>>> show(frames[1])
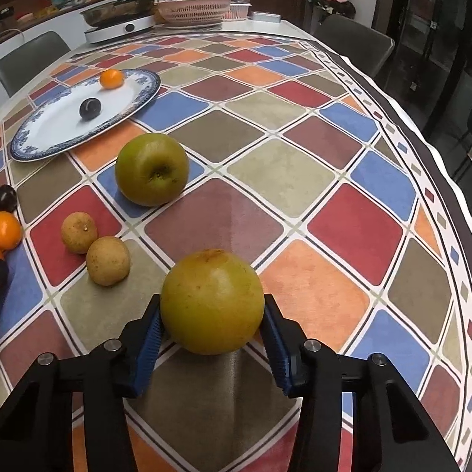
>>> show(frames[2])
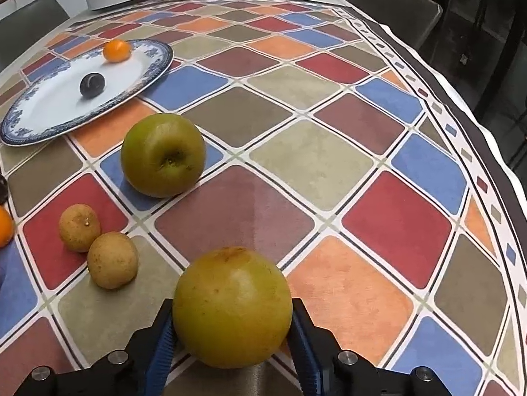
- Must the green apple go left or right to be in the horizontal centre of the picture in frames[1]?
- Right.
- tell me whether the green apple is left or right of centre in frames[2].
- Left.
